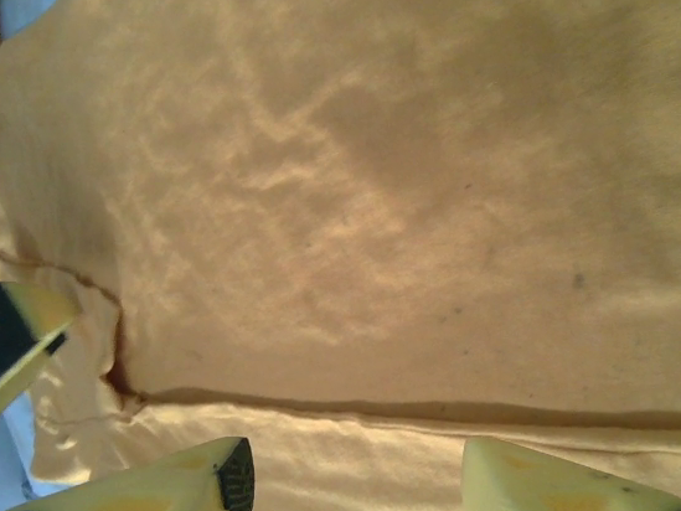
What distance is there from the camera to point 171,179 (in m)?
0.239

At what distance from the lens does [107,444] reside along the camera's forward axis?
37.4cm

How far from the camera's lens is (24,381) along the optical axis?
290 millimetres

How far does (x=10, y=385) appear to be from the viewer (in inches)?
10.88

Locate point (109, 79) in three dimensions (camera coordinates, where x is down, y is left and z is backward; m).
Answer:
(-0.088, 0.116, -0.250)

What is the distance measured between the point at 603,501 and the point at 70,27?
1.002 feet

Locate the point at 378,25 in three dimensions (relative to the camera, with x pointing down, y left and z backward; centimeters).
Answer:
(-6.9, -1.2, -15.0)

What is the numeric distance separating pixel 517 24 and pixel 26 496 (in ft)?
2.678

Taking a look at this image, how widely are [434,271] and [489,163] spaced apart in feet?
0.128

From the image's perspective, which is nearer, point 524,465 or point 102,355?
point 524,465

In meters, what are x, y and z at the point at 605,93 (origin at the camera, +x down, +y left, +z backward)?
(-0.039, -0.064, -0.116)

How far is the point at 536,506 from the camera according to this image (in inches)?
2.49

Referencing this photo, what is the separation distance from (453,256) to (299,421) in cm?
11.9

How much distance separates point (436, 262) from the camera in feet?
0.518

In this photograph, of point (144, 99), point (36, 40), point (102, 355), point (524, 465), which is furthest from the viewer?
point (102, 355)

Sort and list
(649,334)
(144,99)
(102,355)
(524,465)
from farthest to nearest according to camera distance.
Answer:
(102,355)
(144,99)
(649,334)
(524,465)

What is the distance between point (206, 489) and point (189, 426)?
0.251m

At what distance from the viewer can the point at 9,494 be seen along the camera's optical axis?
64.3cm

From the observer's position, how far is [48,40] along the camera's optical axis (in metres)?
0.278

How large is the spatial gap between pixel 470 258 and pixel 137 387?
271mm

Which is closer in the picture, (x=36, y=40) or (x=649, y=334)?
(x=649, y=334)

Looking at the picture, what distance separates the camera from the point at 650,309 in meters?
0.121

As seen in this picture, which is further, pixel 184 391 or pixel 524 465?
pixel 184 391
